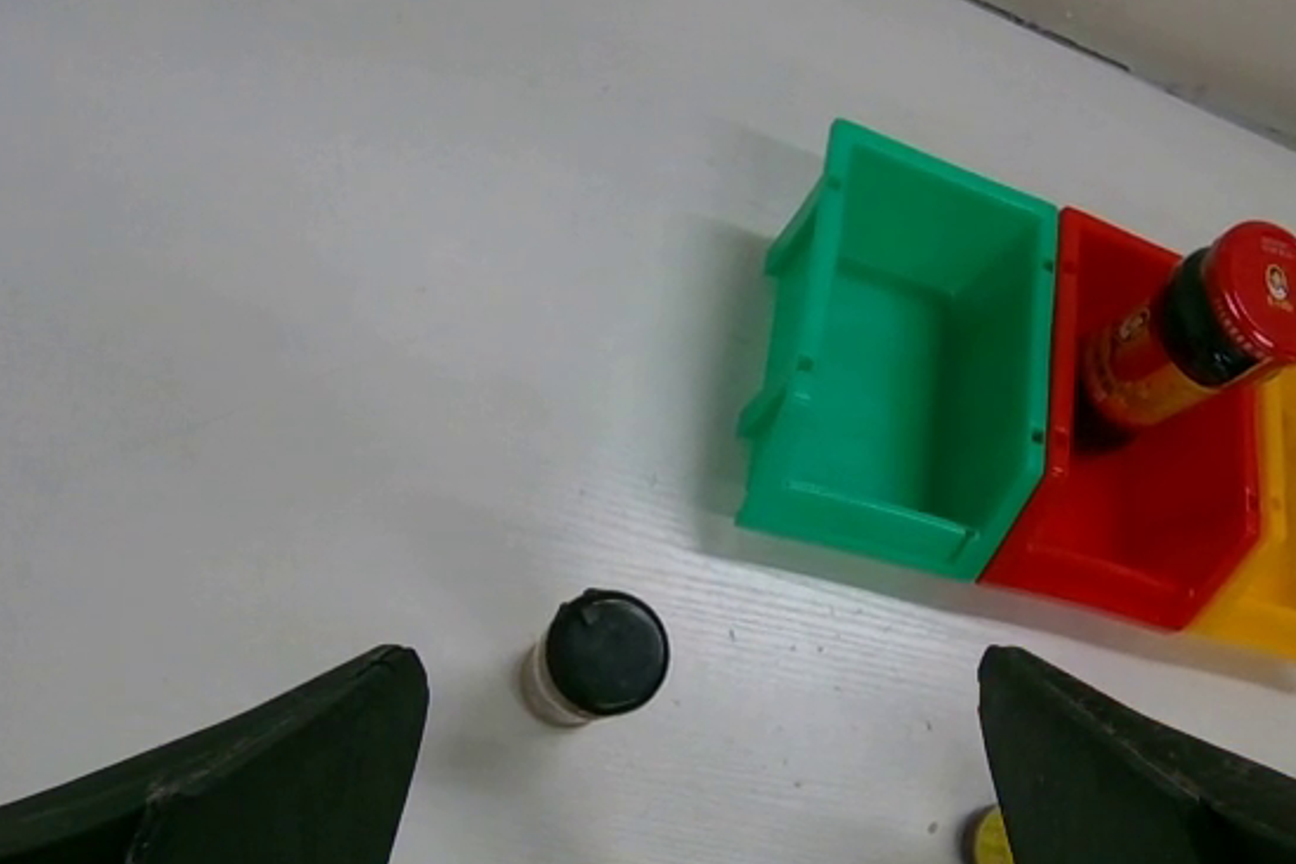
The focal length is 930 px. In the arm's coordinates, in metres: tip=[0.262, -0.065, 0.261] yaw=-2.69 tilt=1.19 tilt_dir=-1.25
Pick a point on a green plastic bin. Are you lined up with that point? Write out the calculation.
Green plastic bin: pixel (895, 421)
Where the gripper would land if lowered vertically: (532, 763)
Gap right in the image ~ 0.171 m
Gap up in the image ~ 0.172 m
Image right, in the arm's axes = (cos(yaw), sin(yaw)) = (cos(-2.69), sin(-2.69)) = (-0.900, -0.436)
Image up, in the arm's axes = (-sin(yaw), cos(yaw)) = (0.436, -0.900)
Move = gap right * image right + gap up * image up = 0.171 * (-0.900, -0.436) + 0.172 * (0.436, -0.900) = (-0.079, -0.229) m
Target = tip + move = (0.262, -0.065) + (-0.079, -0.229) = (0.183, -0.294) m
Distance to move = sqrt((-0.079)**2 + (-0.229)**2) = 0.242 m
Lined up (within 0.02 m)? 0.242 >= 0.02, so no
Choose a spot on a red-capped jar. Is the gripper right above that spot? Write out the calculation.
Red-capped jar: pixel (1240, 312)
Where the gripper would land if lowered vertically: (532, 763)
Gap right in the image ~ 0.261 m
Gap up in the image ~ 0.177 m
Image right, in the arm's axes = (cos(yaw), sin(yaw)) = (cos(-2.69), sin(-2.69)) = (-0.900, -0.436)
Image up, in the arm's axes = (-sin(yaw), cos(yaw)) = (0.436, -0.900)
Move = gap right * image right + gap up * image up = 0.261 * (-0.900, -0.436) + 0.177 * (0.436, -0.900) = (-0.158, -0.273) m
Target = tip + move = (0.262, -0.065) + (-0.158, -0.273) = (0.104, -0.338) m
Distance to move = sqrt((-0.158)**2 + (-0.273)**2) = 0.315 m
Lined up (within 0.02 m)? 0.315 >= 0.02, so no
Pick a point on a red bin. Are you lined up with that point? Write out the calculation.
Red bin: pixel (1136, 527)
Where the gripper would land if lowered vertically: (532, 763)
Gap right in the image ~ 0.312 m
Gap up in the image ~ 0.129 m
Image right, in the arm's axes = (cos(yaw), sin(yaw)) = (cos(-2.69), sin(-2.69)) = (-0.900, -0.436)
Image up, in the arm's axes = (-sin(yaw), cos(yaw)) = (0.436, -0.900)
Move = gap right * image right + gap up * image up = 0.312 * (-0.900, -0.436) + 0.129 * (0.436, -0.900) = (-0.225, -0.252) m
Target = tip + move = (0.262, -0.065) + (-0.225, -0.252) = (0.037, -0.317) m
Distance to move = sqrt((-0.225)**2 + (-0.252)**2) = 0.338 m
Lined up (within 0.02 m)? 0.338 >= 0.02, so no
